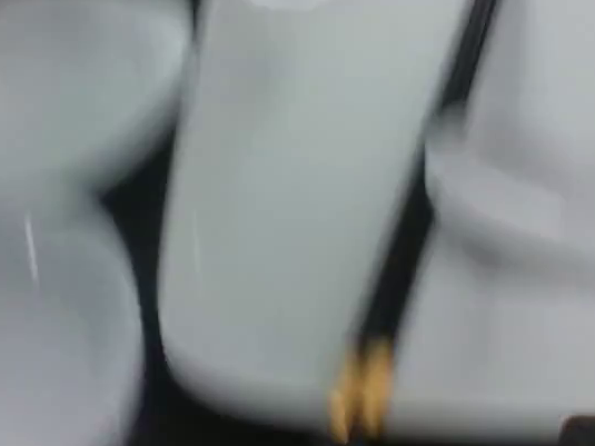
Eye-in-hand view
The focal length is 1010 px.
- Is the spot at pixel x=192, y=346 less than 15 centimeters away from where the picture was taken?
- No
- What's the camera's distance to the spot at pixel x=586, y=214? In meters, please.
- About 0.329 meters
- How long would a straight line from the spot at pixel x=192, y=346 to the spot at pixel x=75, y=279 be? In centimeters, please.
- About 5.6 centimeters
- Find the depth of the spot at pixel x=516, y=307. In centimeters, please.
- About 31.9 centimeters
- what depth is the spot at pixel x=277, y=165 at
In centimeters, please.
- About 37.2 centimeters
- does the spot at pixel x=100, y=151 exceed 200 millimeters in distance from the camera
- Yes
